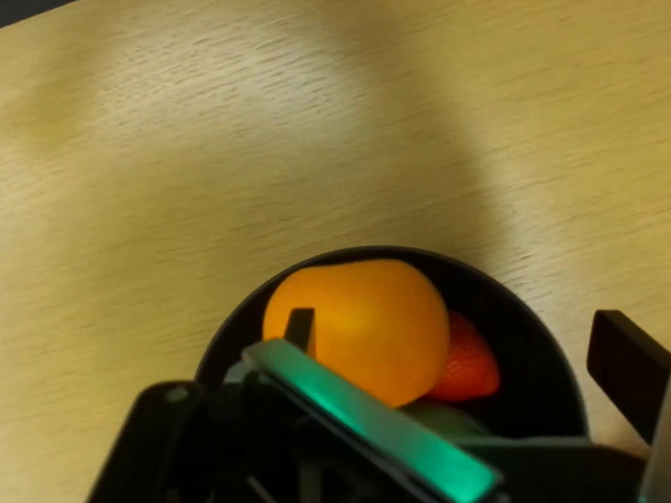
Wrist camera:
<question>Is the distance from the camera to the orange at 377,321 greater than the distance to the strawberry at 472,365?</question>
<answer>No</answer>
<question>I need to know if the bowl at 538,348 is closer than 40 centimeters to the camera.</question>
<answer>Yes</answer>
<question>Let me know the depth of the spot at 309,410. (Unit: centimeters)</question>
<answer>9.3</answer>
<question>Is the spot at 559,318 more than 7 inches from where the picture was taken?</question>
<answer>Yes</answer>
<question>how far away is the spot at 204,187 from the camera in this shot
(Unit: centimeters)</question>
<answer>29.0</answer>
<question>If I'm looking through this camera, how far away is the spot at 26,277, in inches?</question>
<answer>12.0</answer>
